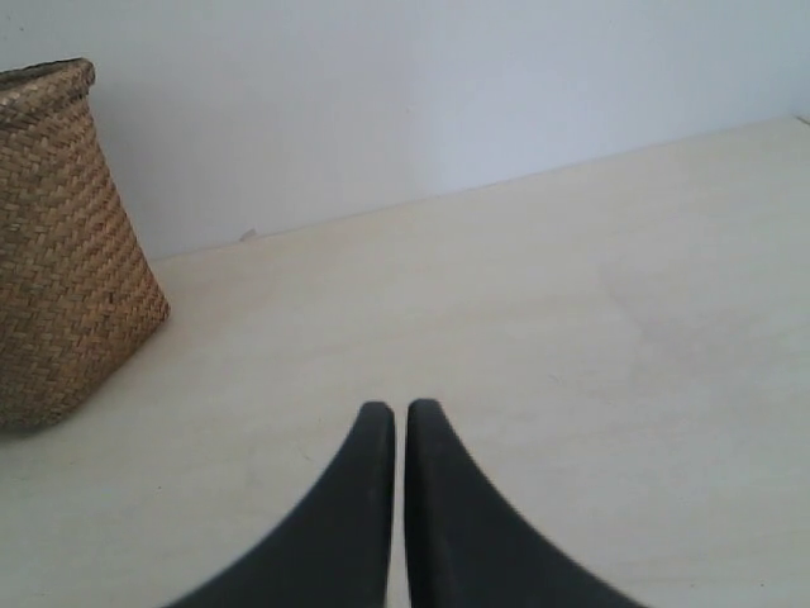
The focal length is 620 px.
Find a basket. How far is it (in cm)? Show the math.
Pixel: (62, 241)
Endpoints: (84, 58), (84, 400)
Size in the image = 400 - 58 = 342 px
Real size ~ 27.9 cm
Distance = focal length * real size / size in the image = 620 * 27.9 / 342 = 50.6 cm
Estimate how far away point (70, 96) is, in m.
0.486
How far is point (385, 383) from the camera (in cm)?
44.3
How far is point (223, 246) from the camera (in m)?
0.734
